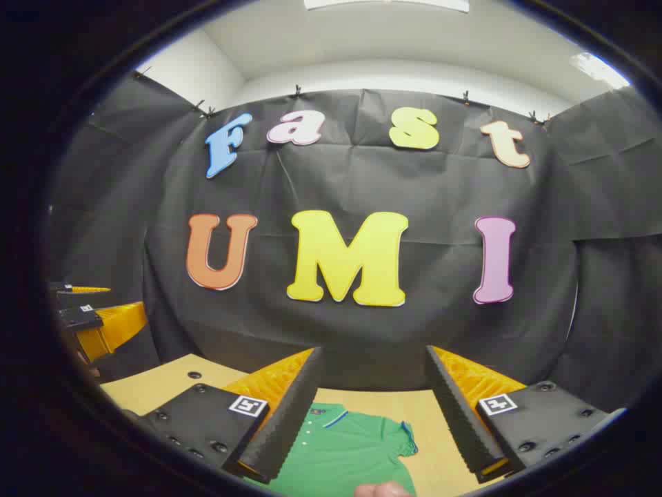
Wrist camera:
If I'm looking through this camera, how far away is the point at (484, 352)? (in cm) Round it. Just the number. 51
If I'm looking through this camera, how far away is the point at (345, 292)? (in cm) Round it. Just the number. 62
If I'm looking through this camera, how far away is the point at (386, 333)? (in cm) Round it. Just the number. 58
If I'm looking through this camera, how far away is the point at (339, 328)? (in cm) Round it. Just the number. 60
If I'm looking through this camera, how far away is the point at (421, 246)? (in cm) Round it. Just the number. 60
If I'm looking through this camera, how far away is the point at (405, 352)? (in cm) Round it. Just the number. 56
